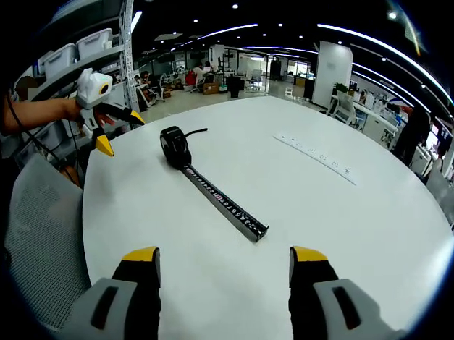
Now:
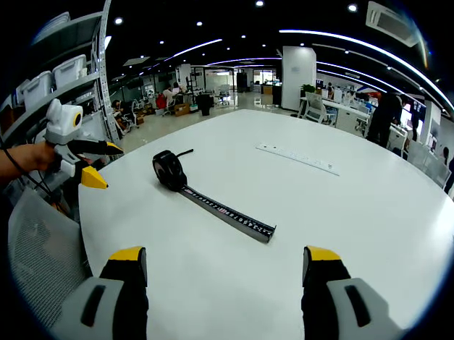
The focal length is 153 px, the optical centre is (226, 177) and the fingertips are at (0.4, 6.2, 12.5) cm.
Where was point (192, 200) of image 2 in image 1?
[192, 181]
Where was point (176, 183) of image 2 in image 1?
[179, 161]
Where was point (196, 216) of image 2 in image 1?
[192, 199]
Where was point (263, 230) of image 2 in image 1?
[254, 227]
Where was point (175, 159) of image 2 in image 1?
[181, 136]
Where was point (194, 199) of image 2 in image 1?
[193, 180]
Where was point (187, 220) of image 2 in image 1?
[183, 201]
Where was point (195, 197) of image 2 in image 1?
[194, 178]
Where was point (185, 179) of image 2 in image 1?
[190, 158]
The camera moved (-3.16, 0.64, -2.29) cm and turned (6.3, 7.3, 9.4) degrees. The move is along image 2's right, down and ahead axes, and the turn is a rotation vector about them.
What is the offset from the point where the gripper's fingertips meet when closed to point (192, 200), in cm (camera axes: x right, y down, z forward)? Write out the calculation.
In image 1: (192, 181)
Lens distortion: small
Corrected for the turn = (192, 181) rotated by (-6.3, -7.3, -9.4) degrees = (173, 206)
Shift in x = 173 - 192 = -19 px
Pixels from centre = 173 - 226 = -53 px
Depth = (focal length * move right - pixels from centre * move ahead) / shift = (153 * (-3.16) - (-53) * (-2.29)) / (-19) = (-483.48 - 121.37) / (-19) = -604.85 / (-19) = 31.8 cm
Right of the camera ≈ -7.2 cm
Down from the camera ≈ 5.0 cm
From the fingertips = (right, down, depth) - fingertips = (-7.2, 5.0, 31.8) - (0.4, 6.2, 12.5) = (-7.6, -1.2, 19.3) cm
Is that point where the fingertips would close? no
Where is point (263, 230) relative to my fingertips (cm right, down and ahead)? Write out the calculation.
In image 1: (254, 227)
Lens distortion: small
Corrected for the turn = (254, 227) rotated by (-6.3, -7.3, -9.4) degrees = (244, 241)
Shift in x = 244 - 263 = -19 px
Pixels from centre = 244 - 226 = 18 px
Depth = (focal length * move right - pixels from centre * move ahead) / shift = (153 * (-3.16) - 18 * (-2.29)) / (-19) = (-483.48 - (-41.22)) / (-19) = -442.26 / (-19) = 23.3 cm
Right of the camera ≈ 5.9 cm
Down from the camera ≈ 8.6 cm
From the fingertips = (right, down, depth) - fingertips = (5.9, 8.6, 23.3) - (0.4, 6.2, 12.5) = (5.5, 2.4, 10.8) cm
Is that point where the fingertips would close? no
